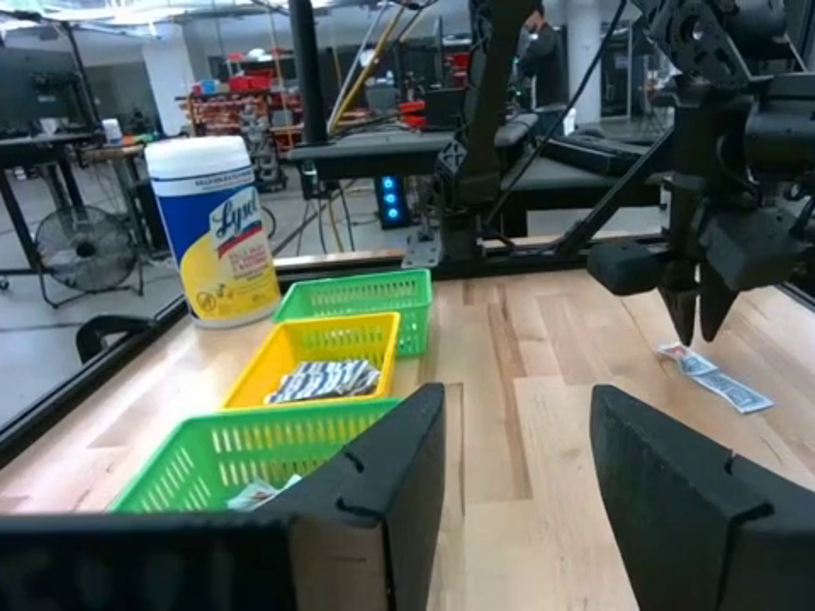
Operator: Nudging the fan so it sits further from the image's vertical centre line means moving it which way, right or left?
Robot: Left.
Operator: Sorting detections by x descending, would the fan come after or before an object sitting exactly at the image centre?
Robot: After.
